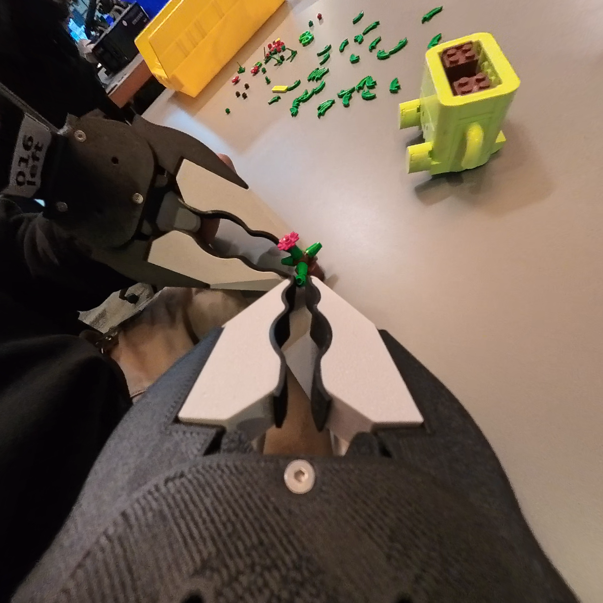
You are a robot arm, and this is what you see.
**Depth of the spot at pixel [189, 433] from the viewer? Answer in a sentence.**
The distance from the camera to the spot at pixel [189, 433] is 6.1 centimetres.

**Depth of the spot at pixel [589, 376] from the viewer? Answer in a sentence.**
The distance from the camera to the spot at pixel [589, 376] is 9.9 centimetres.

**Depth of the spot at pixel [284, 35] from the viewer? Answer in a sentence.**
The distance from the camera to the spot at pixel [284, 35] is 42.2 centimetres.

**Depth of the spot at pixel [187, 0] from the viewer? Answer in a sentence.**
The distance from the camera to the spot at pixel [187, 0] is 43.0 centimetres.

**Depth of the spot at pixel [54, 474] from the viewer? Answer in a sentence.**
The distance from the camera to the spot at pixel [54, 474] is 17.3 centimetres.

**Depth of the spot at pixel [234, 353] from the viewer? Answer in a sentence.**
The distance from the camera to the spot at pixel [234, 353] is 8.3 centimetres.

